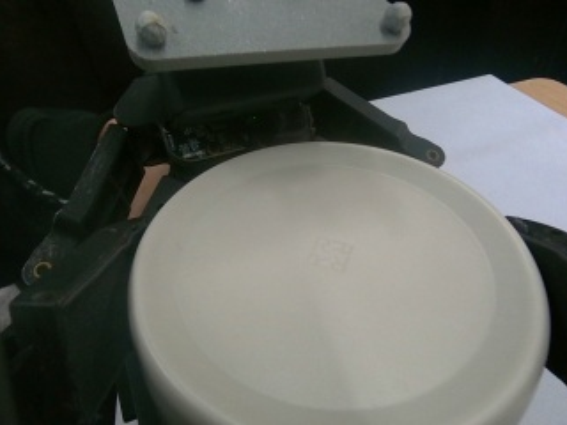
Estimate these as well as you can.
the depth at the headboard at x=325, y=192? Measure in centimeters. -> I don't see the headboard anywhere in the frame.
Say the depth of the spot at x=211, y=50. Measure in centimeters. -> Roughly 7.9 centimetres from the viewpoint.
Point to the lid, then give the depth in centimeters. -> x=339, y=284, 7.1 centimetres
